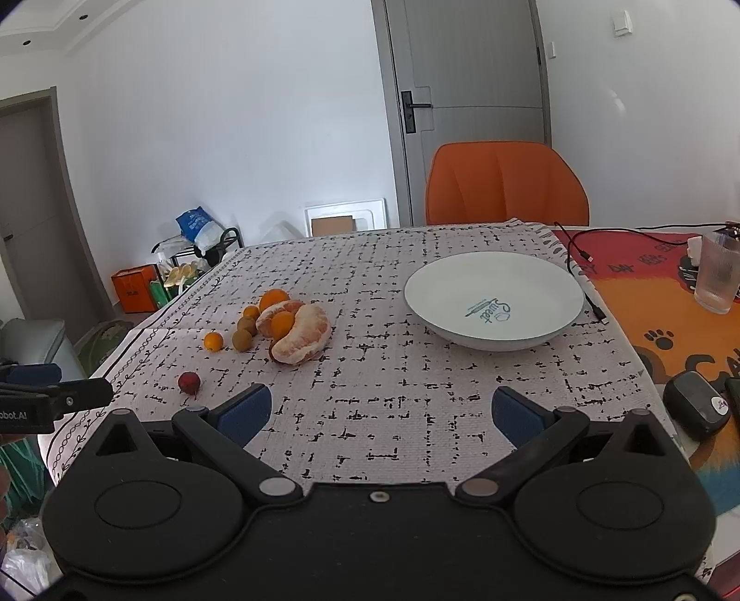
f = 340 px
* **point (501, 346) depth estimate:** 296 mm.
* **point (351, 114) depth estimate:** 1634 mm.
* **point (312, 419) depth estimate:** 284 mm.
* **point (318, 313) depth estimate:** 388 mm.
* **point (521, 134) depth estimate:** 1584 mm.
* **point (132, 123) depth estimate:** 1662 mm.
